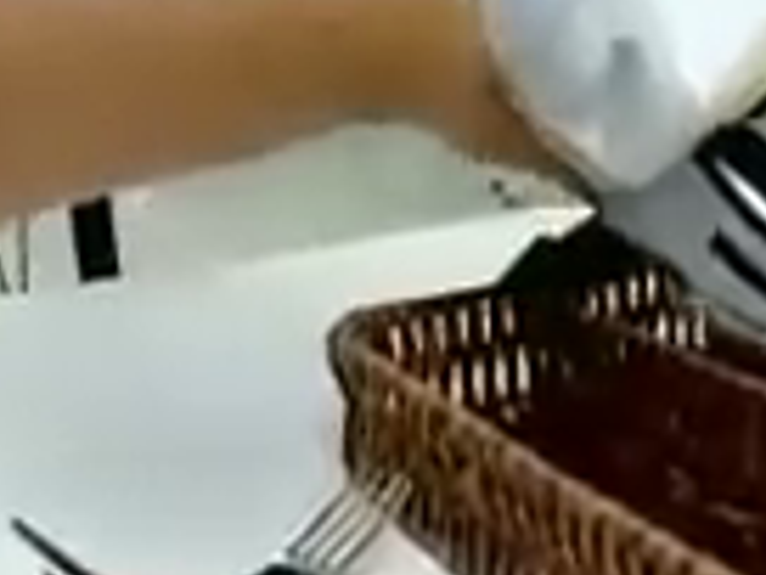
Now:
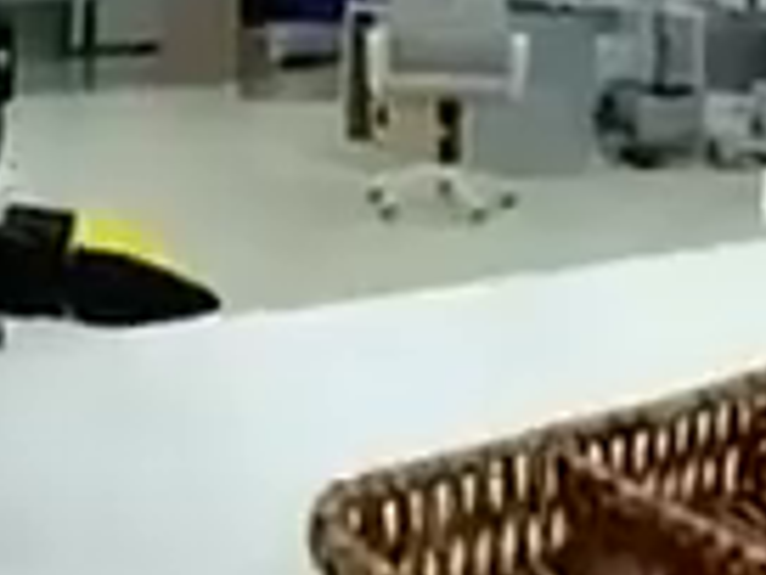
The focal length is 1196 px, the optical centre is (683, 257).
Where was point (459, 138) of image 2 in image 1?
hidden
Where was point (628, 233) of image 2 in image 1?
hidden
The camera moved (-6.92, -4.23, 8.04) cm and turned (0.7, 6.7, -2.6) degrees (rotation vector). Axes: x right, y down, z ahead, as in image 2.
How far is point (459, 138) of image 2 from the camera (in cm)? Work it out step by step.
Same point in image 1: hidden, so can't triangulate
Depth by eye ≈ 455.3 cm
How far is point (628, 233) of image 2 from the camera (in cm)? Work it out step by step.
Same point in image 1: hidden, so can't triangulate
Depth by eye ≈ 411.7 cm
